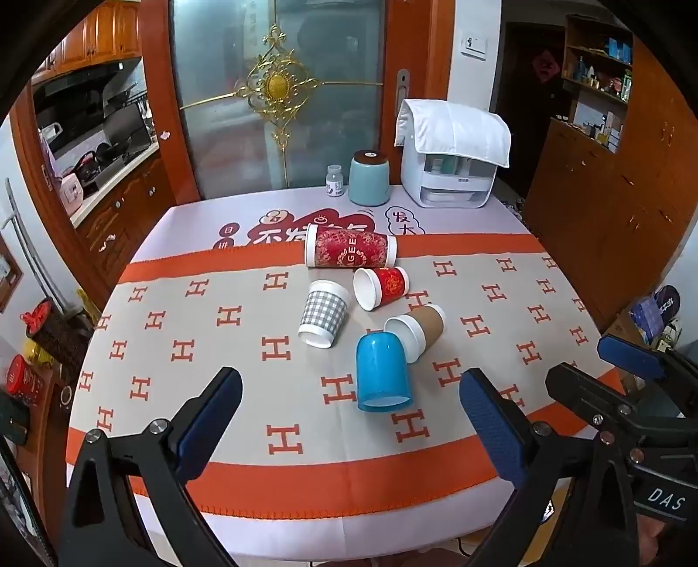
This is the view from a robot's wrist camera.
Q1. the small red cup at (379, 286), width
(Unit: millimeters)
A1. 60 millimeters, roughly.

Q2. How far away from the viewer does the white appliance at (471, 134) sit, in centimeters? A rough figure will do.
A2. About 53 centimeters from the camera.

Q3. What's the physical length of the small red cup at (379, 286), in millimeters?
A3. It's about 95 millimeters long.

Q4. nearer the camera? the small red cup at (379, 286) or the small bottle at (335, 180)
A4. Going with the small red cup.

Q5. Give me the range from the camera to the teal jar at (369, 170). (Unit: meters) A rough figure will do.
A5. Roughly 0.62 meters.

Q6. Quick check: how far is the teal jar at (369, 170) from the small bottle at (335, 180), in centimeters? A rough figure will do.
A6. I'd say 12 centimeters.

